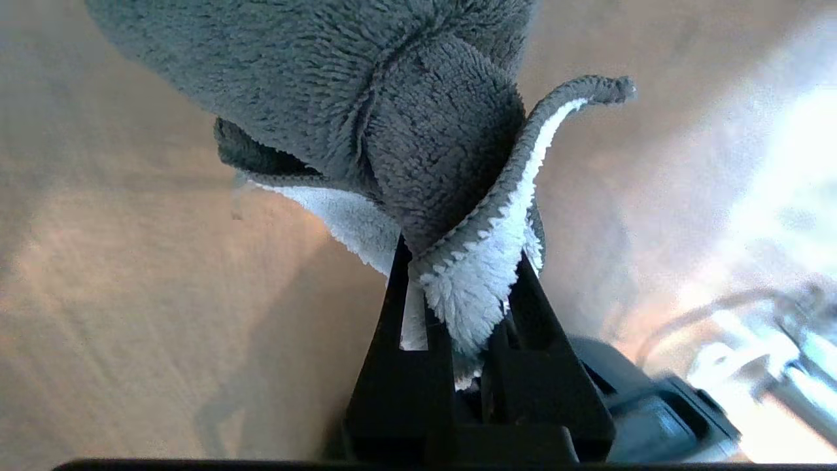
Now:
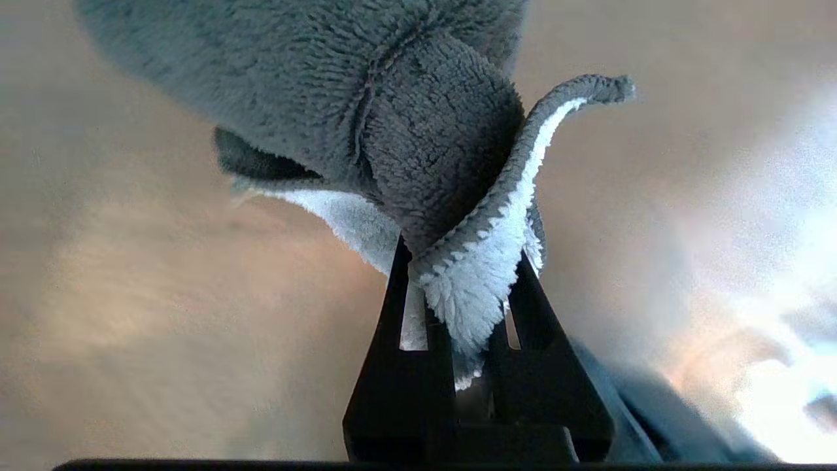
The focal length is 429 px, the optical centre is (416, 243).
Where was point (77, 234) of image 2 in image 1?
[53, 179]
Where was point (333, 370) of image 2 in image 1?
[302, 336]
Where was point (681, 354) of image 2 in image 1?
[632, 335]
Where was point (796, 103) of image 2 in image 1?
[721, 91]
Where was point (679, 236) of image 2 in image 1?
[626, 214]
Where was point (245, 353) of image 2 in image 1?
[215, 313]
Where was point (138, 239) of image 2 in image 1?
[114, 187]
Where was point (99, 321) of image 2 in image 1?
[71, 272]
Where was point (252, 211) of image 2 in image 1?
[226, 165]
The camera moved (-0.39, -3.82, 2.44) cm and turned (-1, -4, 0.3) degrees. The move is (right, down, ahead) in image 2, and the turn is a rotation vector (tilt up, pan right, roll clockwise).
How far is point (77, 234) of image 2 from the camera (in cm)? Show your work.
Match in image 1: (53, 179)
Lens distortion: small
Corrected for the turn = (53, 179) rotated by (1, 4, -0.3) degrees = (100, 177)
Shift in y = 177 - 234 = -57 px
Pixels from centre = 177 - 243 = -66 px
Depth = (focal length * move down - pixels from centre * move ahead) / shift = (429 * (-3.82) - (-66) * 2.44) / (-57) = (-1638.78 - (-161.04)) / (-57) = -1477.74 / (-57) = 25.9 cm
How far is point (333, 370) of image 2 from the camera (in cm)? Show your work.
Match in image 1: (302, 336)
Lens distortion: small
Corrected for the turn = (302, 336) rotated by (1, 4, -0.3) degrees = (334, 327)
Shift in y = 327 - 370 = -43 px
Pixels from centre = 327 - 243 = 84 px
Depth = (focal length * move down - pixels from centre * move ahead) / shift = (429 * (-3.82) - 84 * 2.44) / (-43) = (-1638.78 - 204.96) / (-43) = -1843.74 / (-43) = 42.9 cm
